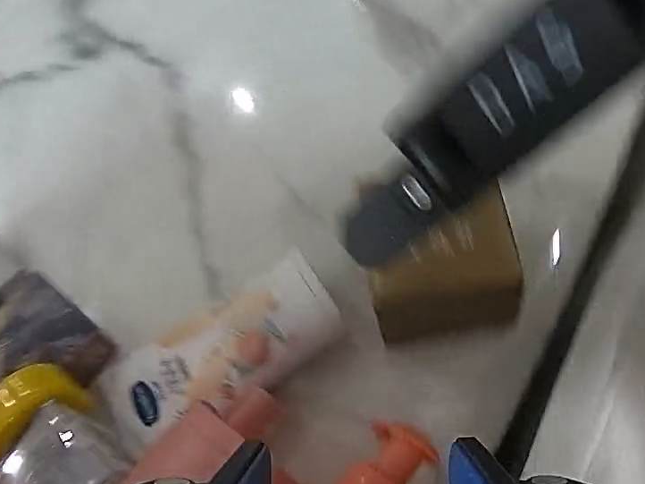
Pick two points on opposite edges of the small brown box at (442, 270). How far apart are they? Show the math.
True size ≈ 5.5 cm
Edge pixels: (371, 291), (516, 250)
Size in the image = √((516 - 371)² + (291 - 250)²) = 151 px
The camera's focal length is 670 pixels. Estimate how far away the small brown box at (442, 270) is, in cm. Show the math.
Distance from the camera = focal length · true size / size in the image = 670 · 5.5 / 151 = 24.4 cm
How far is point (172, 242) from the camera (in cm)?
31.6
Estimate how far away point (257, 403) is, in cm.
24.7
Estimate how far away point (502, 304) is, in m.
0.248
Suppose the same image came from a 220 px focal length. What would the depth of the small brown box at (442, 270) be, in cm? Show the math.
Distance from the camera = focal length · true size / size in the image = 220 · 5.5 / 151 = 8.0 cm
